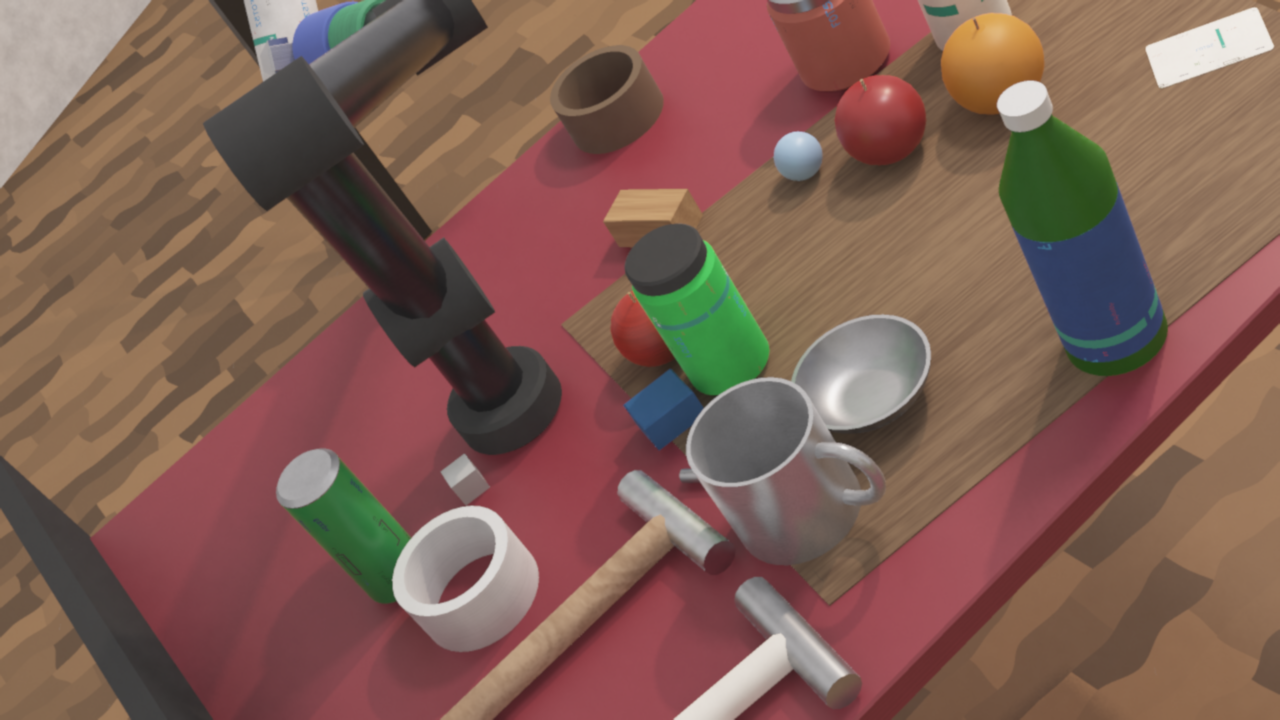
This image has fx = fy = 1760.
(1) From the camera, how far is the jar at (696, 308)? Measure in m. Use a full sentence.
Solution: The camera sees the jar at (696, 308) at a depth of 1.26 m.
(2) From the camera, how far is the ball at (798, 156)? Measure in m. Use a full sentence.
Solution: The camera sees the ball at (798, 156) at a depth of 1.42 m.
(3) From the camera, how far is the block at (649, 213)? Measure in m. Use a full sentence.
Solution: The camera sees the block at (649, 213) at a depth of 1.46 m.
